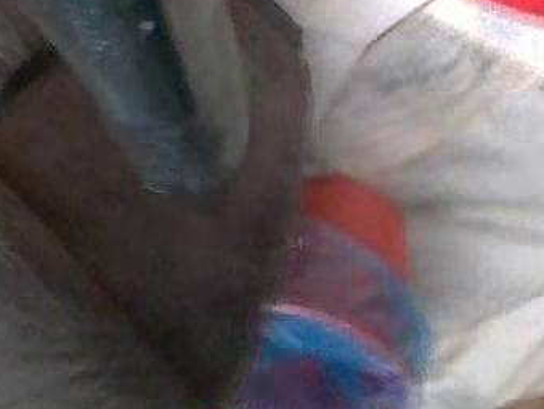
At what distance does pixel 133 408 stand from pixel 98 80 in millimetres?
276

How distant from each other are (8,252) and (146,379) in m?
0.09

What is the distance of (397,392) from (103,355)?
44.4 centimetres

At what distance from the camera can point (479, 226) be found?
2.742ft

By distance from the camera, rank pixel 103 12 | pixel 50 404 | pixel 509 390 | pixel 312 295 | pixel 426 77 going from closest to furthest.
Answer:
pixel 103 12 → pixel 50 404 → pixel 312 295 → pixel 426 77 → pixel 509 390

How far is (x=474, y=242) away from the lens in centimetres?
85.4

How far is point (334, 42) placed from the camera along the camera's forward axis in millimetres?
729

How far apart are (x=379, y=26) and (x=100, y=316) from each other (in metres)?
0.49

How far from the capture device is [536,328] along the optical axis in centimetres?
92.2

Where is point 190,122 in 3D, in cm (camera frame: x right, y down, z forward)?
(-1.0, -1.0, 7.8)

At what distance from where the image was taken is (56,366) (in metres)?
0.30

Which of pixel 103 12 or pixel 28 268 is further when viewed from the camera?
pixel 28 268

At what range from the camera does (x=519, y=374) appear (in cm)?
100.0

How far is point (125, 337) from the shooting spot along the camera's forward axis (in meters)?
0.33

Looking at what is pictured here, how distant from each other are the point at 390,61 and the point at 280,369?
41.2 centimetres

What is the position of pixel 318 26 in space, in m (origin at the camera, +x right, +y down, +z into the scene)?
(0.054, -0.205, 0.723)

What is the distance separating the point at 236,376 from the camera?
409mm

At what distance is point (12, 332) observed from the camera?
0.30m

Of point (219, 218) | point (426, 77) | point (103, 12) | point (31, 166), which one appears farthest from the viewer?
point (426, 77)

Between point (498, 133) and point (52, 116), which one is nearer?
point (52, 116)

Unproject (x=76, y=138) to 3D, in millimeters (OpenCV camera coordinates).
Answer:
(-121, -42, 414)

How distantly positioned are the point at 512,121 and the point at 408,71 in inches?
5.44
